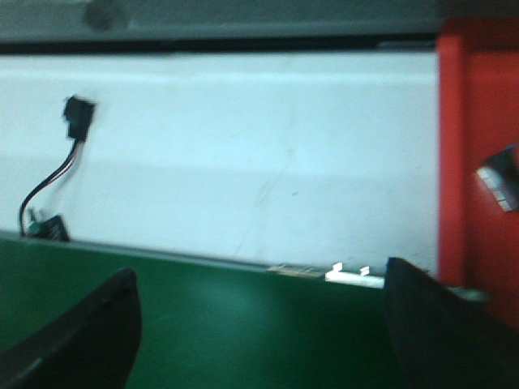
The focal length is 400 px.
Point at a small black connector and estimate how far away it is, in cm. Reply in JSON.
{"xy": [78, 113], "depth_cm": 34.6}
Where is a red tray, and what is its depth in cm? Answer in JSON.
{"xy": [478, 49], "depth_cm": 27.6}
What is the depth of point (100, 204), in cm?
33.6
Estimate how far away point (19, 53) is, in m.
0.395
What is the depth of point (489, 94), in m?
0.277
